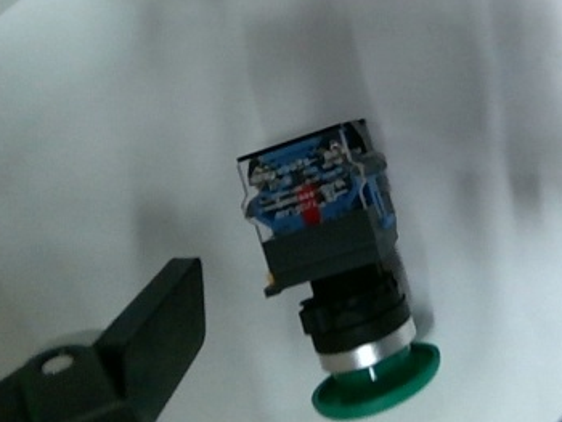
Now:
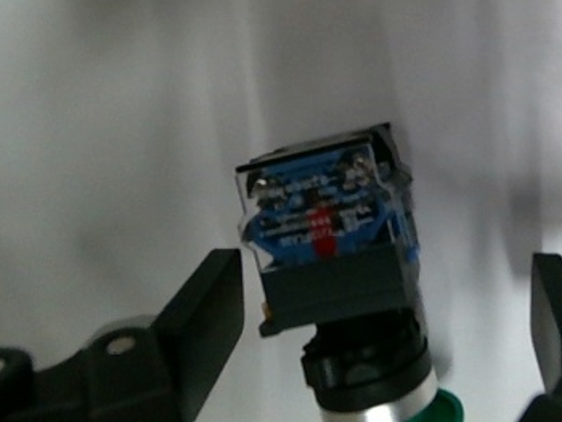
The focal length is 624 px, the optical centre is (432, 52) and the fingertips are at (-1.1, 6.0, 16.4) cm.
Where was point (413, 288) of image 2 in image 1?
[388, 249]
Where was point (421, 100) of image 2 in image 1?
[391, 99]
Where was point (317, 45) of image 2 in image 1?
[302, 64]
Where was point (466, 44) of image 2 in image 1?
[426, 55]
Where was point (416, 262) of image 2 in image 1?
[392, 228]
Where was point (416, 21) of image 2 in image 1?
[383, 39]
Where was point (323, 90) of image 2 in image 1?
[311, 101]
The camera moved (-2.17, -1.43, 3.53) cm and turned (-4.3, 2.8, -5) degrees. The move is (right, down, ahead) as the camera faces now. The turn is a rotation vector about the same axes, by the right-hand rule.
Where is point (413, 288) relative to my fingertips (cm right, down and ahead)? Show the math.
Match in image 1: (388, 249)
Lens distortion: small
With the camera's turn undone = (388, 249) rotated by (4.3, -2.8, 5) degrees = (344, 194)
Disparity in y = 194 - 288 = -94 px
Pixels from centre = 194 - 52 = 142 px
Depth = (focal length · move down - pixels from centre · move ahead) / disparity = (624 · (-1.43) - 142 · 3.53) / (-94) = (-892.32 - 501.26) / (-94) = -1393.58 / (-94) = 14.8 cm
Right of the camera = (x - centre x) · depth / focal length = (413 - 432) · 14.8 / 624 = -0.5 cm
Down from the camera = (y - centre y) · depth / focal length = (288 - 52) · 14.8 / 624 = 5.6 cm
Offset = (right, down, depth) - fingertips = (-0.5, 5.6, 14.8) - (-1.1, 6.0, 16.4) = (0.6, -0.4, -1.6) cm
Is that point where the fingertips would close? yes
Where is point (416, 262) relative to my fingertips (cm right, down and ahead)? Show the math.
Match in image 1: (392, 228)
Lens distortion: small
With the camera's turn undone = (392, 228) rotated by (4.3, -2.8, 5) degrees = (349, 174)
Disparity in y = 174 - 262 = -88 px
Pixels from centre = 174 - 52 = 122 px
Depth = (focal length · move down - pixels from centre · move ahead) / disparity = (624 · (-1.43) - 122 · 3.53) / (-88) = (-892.32 - 430.66) / (-88) = -1322.98 / (-88) = 15.0 cm
Right of the camera = (x - centre x) · depth / focal length = (416 - 432) · 15.0 / 624 = -0.4 cm
Down from the camera = (y - centre y) · depth / focal length = (262 - 52) · 15.0 / 624 = 5.0 cm
Offset = (right, down, depth) - fingertips = (-0.4, 5.0, 15.0) - (-1.1, 6.0, 16.4) = (0.7, -1.0, -1.4) cm
Is that point where the fingertips would close? maybe
